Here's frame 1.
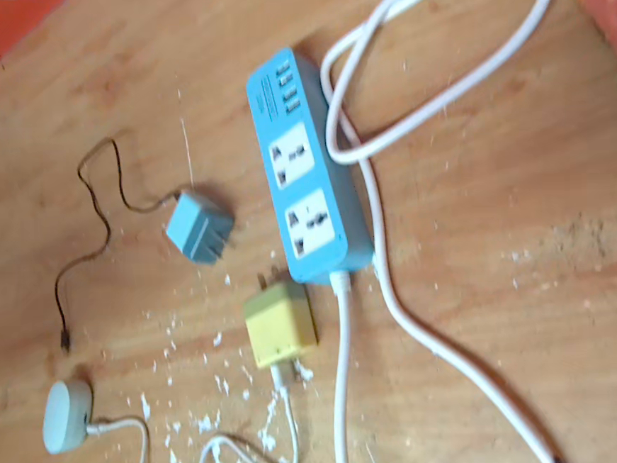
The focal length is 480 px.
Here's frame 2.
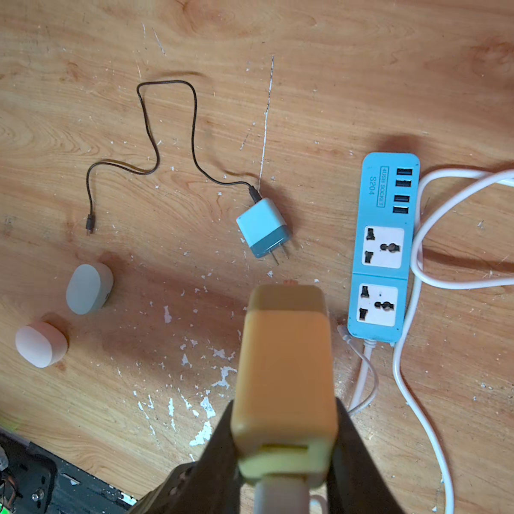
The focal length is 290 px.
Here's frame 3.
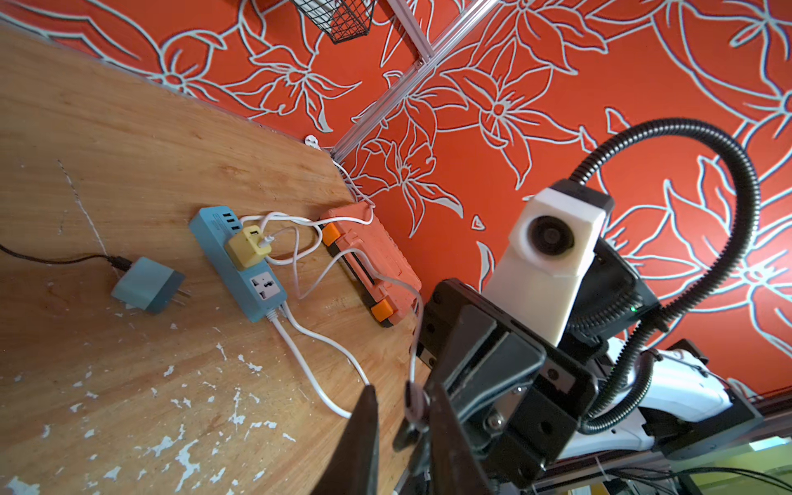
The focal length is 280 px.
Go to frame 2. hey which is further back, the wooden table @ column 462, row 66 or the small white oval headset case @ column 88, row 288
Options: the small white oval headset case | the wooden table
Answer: the small white oval headset case
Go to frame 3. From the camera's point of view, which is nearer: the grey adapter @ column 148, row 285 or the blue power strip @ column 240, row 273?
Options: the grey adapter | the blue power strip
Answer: the grey adapter
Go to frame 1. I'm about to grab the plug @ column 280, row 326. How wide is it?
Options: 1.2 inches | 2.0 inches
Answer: 2.0 inches
